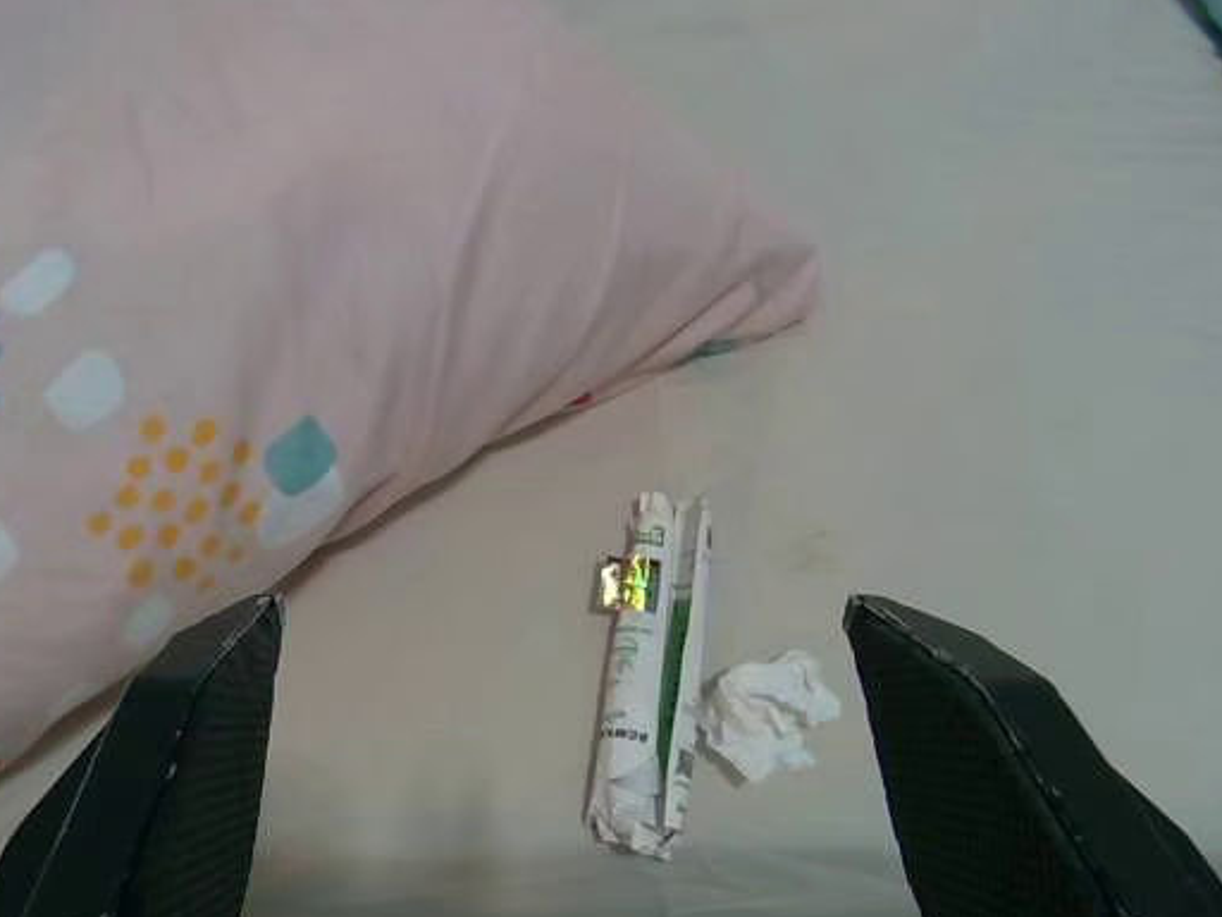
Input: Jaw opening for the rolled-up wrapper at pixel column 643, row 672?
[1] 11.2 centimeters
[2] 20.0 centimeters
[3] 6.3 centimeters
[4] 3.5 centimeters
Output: 4
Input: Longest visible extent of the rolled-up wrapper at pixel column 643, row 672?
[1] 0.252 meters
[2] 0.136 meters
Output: 2
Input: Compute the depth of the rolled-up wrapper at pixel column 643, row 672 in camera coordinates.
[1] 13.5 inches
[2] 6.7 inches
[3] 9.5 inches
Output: 1
